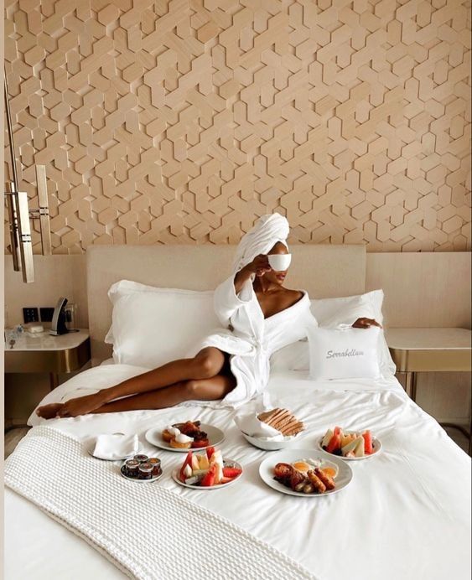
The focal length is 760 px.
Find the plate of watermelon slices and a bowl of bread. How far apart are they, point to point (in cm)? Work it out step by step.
Plate of watermelon slices: at (207, 470), depth: about 238.1 cm
Bowl of bread: at (271, 428), depth: about 252.7 cm
Offset across the image: about 23.2 cm
Depth offset = 252.7 - 238.1 = 14.6 cm
Distance = sqrt(offset across the image^2 + depth offset^2) = sqrt(23.2^2 + 14.6^2) = 27.4 cm
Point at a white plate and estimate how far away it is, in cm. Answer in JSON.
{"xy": [300, 455], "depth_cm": 228.8}
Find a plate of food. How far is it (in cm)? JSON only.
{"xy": [304, 473], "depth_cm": 222.4}
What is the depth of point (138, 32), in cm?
175.9
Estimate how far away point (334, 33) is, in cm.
167.5
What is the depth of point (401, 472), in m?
1.894
